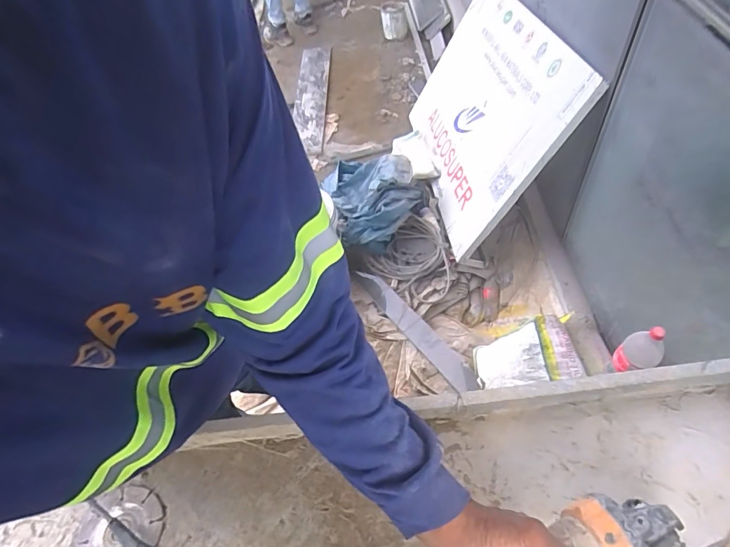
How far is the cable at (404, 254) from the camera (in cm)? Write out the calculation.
Edge pixels: (369, 273), (434, 215)
Real span ≈ 34.4 cm
Span in pixels = sqrt((434 - 369)^2 + (273 - 215)^2) = 87 px
Focal length ≈ 430 px
Depth = focal length * real span / span in pixels = 430 * 34.4 / 87 = 170.0 cm
